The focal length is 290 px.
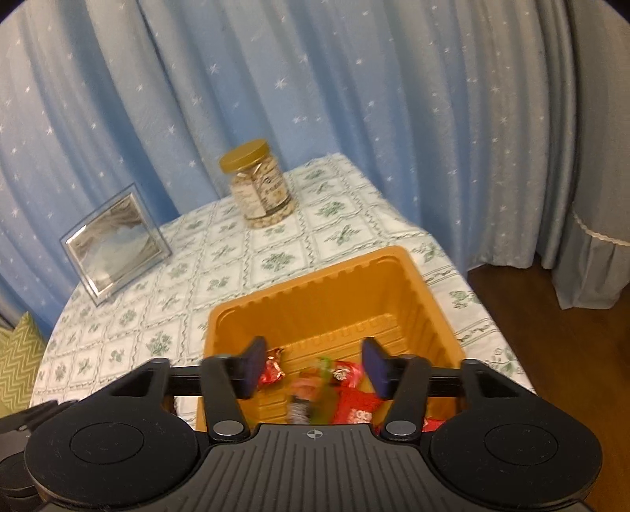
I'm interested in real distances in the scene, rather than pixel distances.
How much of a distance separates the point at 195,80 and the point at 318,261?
1.812 feet

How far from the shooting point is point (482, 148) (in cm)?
84.7

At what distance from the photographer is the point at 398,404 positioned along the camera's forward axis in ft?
0.219

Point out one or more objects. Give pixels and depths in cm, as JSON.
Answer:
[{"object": "tray", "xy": [315, 276], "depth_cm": 29.6}, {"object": "jar", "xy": [258, 185], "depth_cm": 48.0}]

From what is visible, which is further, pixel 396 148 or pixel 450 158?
pixel 396 148

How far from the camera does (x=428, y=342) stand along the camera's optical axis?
220mm

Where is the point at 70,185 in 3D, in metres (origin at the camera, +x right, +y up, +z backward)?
(-0.725, 0.260, -0.631)

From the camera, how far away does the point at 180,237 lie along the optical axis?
0.632 metres

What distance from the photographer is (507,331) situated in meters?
0.982

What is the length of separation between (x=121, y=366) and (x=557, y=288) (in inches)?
59.37

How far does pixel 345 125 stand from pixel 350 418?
28.79 inches

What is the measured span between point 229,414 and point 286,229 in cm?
45.1

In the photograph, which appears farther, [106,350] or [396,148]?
[396,148]

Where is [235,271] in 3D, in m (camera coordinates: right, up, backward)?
(-0.123, 0.001, -0.456)

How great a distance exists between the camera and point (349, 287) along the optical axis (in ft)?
0.974

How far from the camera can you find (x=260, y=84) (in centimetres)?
60.6

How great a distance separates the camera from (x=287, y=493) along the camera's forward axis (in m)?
0.040

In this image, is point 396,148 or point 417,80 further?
point 396,148
